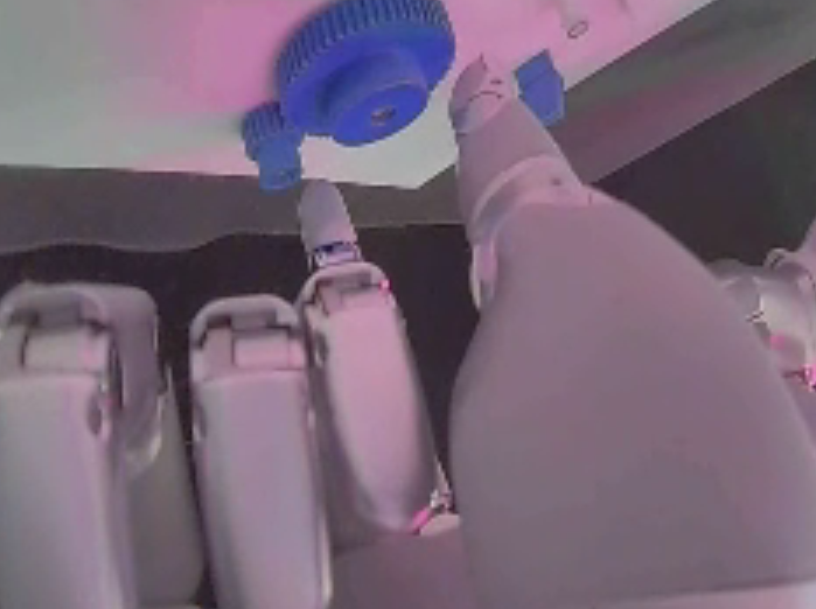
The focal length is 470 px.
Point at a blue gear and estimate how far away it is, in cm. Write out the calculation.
Pixel: (369, 61)
Opposite edges: (284, 107), (450, 25)
Span in the image = √((450 - 284)² + (107 - 25)²) = 185 px
True span ≈ 5.6 cm
Distance = focal length × true span / span in the image = 470 × 5.6 / 185 = 14.2 cm
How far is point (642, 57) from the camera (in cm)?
27.5
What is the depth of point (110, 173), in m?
0.144
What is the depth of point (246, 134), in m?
0.155
